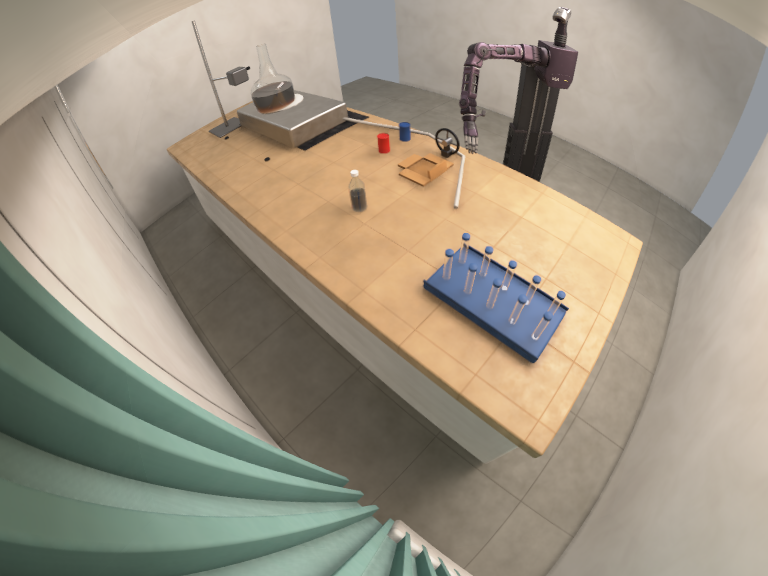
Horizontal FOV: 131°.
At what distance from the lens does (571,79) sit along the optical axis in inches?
50.95

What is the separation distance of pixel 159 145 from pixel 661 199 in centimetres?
534.4

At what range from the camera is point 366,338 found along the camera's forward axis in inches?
57.82

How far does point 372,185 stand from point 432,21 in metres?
3.613

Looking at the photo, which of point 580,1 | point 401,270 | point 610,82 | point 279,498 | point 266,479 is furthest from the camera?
point 610,82

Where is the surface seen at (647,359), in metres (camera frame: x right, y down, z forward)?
(1.811, 0.491, 1.766)

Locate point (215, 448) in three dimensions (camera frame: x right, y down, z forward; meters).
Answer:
(-0.223, 0.212, 0.369)

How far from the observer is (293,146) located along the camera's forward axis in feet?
6.092

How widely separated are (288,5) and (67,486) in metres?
4.131

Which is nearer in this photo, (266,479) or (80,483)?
(80,483)

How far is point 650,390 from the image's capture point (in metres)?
1.610

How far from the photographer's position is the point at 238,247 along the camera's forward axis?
2.621m

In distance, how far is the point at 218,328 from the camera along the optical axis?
216.0 cm

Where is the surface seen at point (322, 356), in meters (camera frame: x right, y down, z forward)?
(-0.377, 0.419, 1.998)

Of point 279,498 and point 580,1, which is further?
point 580,1

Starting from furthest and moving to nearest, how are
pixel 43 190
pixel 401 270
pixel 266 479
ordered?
1. pixel 401 270
2. pixel 43 190
3. pixel 266 479

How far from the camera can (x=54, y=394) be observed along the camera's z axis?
10.1 centimetres

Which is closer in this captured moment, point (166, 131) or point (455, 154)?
point (455, 154)

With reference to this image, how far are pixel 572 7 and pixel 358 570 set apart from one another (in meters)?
4.210

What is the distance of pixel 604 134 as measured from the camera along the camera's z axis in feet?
9.705

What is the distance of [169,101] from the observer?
2411 mm

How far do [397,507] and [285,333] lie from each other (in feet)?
4.166

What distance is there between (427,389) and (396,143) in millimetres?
1359
